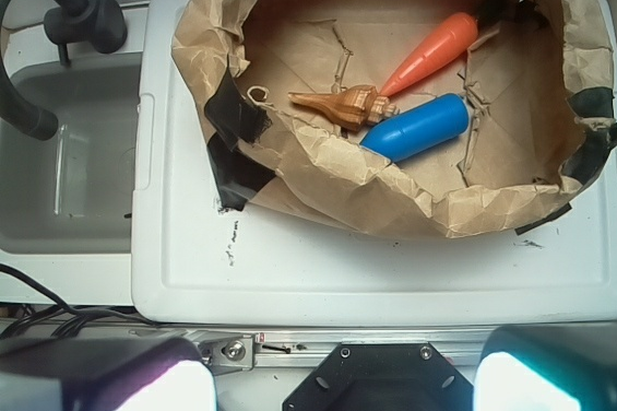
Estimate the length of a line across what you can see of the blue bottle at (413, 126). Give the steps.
True size ≈ 3.4 cm
Endpoints: (407, 110), (424, 151)
Apparent size = √((424 - 407)² + (151 - 110)²) = 44 px
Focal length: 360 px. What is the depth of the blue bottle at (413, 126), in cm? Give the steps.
Distance = focal length × true size / apparent size = 360 × 3.4 / 44 = 27.8 cm
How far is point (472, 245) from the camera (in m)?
0.285
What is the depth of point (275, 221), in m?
0.290
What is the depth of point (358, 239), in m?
0.287
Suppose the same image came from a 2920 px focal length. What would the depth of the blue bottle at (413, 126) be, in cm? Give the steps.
Distance = focal length × true size / apparent size = 2920 × 3.4 / 44 = 225.6 cm
